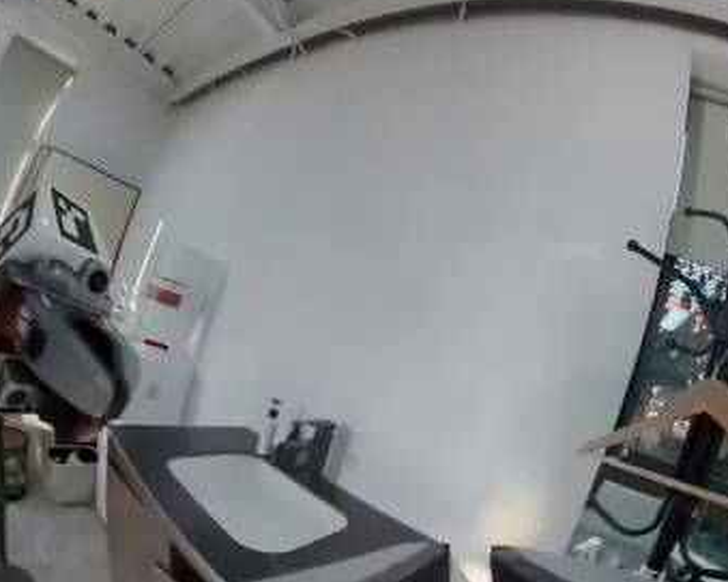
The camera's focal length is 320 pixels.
Tell me how far into the scene the spot at pixel 299,361 sits, measured from the camera. 1078 mm.
At what distance from the camera does the spot at pixel 544,241 appear? 759 mm.
hey which is further back, the spot at pixel 696,505 or the spot at pixel 587,318 The spot at pixel 587,318.
Estimate the camera's range to the spot at pixel 572,417. 568 mm.
Guess how far the spot at pixel 419,80 is from the lens. 1295 mm.
What's the distance to the spot at pixel 610,260 from the camera position? 645 mm.
